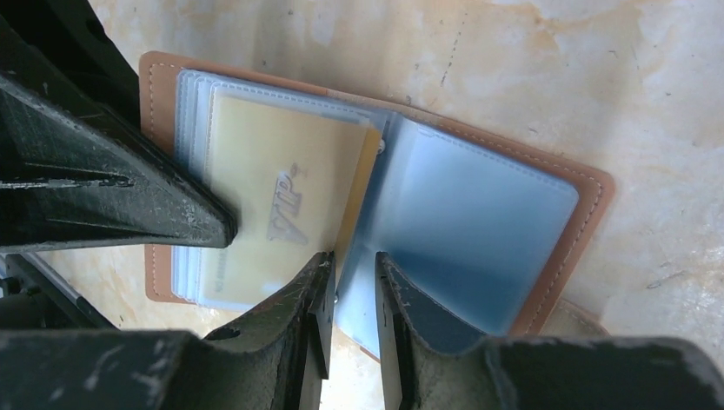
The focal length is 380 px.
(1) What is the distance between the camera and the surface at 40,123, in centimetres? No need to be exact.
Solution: 11 cm.
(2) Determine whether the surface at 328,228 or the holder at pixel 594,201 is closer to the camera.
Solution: The holder at pixel 594,201.
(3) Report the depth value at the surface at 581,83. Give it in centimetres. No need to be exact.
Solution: 11 cm.
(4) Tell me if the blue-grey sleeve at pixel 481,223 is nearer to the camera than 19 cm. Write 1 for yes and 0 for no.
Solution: 1
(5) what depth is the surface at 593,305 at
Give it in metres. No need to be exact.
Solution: 0.12 m.
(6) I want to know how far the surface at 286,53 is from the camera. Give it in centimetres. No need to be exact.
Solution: 17 cm.
